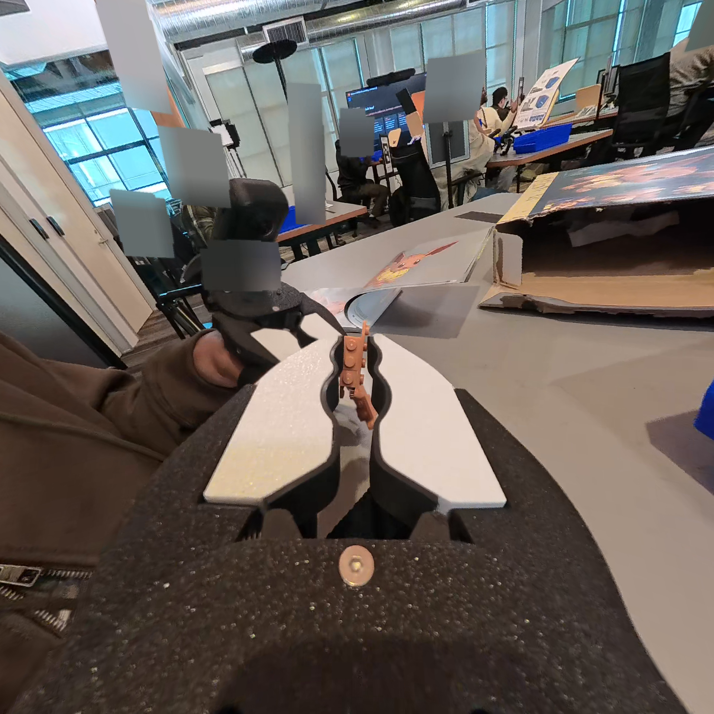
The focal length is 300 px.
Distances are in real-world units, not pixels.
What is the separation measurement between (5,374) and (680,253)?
2.327 feet

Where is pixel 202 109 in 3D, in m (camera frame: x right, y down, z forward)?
(-2.537, -4.060, 4.907)

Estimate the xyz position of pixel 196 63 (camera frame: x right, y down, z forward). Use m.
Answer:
(-2.532, -4.616, 4.715)

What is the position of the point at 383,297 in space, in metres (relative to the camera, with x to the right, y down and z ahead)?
(0.039, -0.086, 0.430)

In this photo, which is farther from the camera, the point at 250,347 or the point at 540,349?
the point at 540,349

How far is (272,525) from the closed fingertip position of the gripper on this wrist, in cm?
9.7

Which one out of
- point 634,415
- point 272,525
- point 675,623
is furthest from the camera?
point 634,415

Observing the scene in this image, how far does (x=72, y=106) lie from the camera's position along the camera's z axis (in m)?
3.798

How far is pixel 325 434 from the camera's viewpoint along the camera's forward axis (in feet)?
0.258

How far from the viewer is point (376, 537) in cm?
18.1

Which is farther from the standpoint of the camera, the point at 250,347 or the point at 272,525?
the point at 250,347

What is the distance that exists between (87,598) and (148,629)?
15 mm

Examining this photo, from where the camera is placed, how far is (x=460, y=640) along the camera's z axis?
42 mm

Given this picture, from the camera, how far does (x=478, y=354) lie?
0.967ft

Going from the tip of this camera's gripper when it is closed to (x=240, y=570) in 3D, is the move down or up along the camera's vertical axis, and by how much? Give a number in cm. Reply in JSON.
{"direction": "down", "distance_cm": 4.3}

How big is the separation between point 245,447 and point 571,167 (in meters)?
4.880

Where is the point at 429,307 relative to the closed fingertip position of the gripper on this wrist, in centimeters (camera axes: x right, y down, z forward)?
(9.7, -5.6, 25.2)

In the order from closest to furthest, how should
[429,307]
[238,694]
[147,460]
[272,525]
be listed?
[238,694] < [272,525] < [147,460] < [429,307]

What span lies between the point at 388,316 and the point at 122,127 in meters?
5.984

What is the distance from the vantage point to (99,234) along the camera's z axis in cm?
336.6

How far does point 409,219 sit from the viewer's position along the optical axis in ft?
8.667

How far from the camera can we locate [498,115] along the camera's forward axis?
2.513 meters

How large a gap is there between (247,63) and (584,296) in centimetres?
690.4

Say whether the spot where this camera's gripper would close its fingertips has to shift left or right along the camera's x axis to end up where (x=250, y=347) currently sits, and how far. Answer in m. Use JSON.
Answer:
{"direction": "left", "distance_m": 0.074}

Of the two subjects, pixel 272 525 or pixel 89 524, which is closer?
pixel 272 525

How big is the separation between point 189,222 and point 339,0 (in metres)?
4.627

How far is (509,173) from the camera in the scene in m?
3.352
